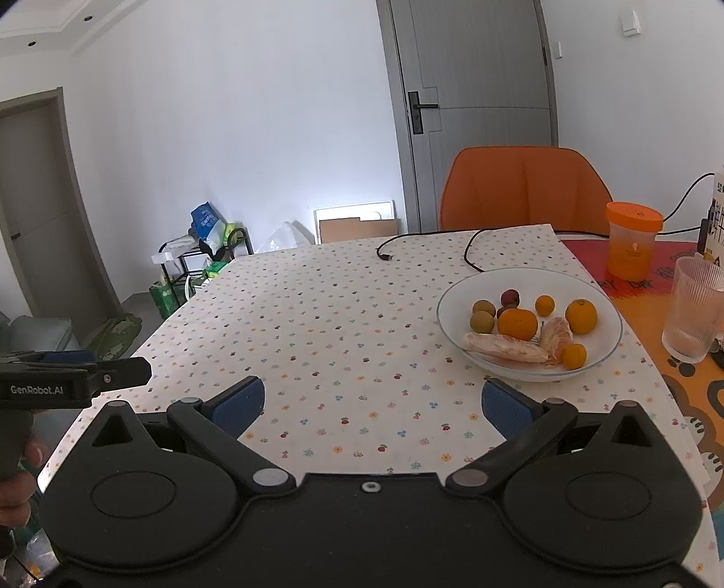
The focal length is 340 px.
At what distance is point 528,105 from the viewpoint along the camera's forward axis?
4.681ft

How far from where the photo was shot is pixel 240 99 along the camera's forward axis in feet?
5.385

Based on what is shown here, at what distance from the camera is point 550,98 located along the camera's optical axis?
1.370 metres

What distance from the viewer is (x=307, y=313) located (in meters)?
0.473

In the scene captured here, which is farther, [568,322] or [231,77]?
[231,77]

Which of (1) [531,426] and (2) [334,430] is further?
(2) [334,430]

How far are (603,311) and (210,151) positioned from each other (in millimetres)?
2126

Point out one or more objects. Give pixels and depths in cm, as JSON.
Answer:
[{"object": "dotted tablecloth", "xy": [343, 326], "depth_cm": 43.1}, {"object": "white bowl", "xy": [598, 357], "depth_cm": 25.2}]

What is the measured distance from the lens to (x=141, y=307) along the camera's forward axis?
2.329 meters

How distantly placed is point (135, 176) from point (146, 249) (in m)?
0.576

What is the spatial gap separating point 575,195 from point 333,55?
4.718ft

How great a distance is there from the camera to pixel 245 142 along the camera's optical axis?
1.769 m

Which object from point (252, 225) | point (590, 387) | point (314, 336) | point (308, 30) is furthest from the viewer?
point (252, 225)

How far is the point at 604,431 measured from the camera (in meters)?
0.061

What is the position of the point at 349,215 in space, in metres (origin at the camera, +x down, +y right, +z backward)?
(-0.441, -0.072, -1.889)

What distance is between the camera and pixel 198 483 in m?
0.050

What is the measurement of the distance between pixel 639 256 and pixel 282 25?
1.955 m

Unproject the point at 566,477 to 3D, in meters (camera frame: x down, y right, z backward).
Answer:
(0.035, 0.039, -0.049)
